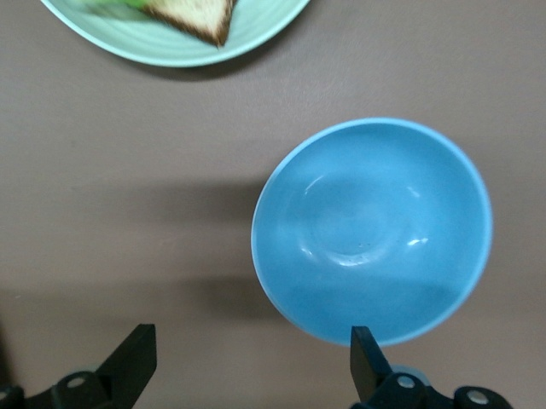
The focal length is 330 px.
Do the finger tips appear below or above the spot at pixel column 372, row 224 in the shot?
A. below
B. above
A
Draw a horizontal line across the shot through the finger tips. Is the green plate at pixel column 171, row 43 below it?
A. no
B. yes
A
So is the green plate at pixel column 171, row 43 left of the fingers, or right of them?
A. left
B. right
A
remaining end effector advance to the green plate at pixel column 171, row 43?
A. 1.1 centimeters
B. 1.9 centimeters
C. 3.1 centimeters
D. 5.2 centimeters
D
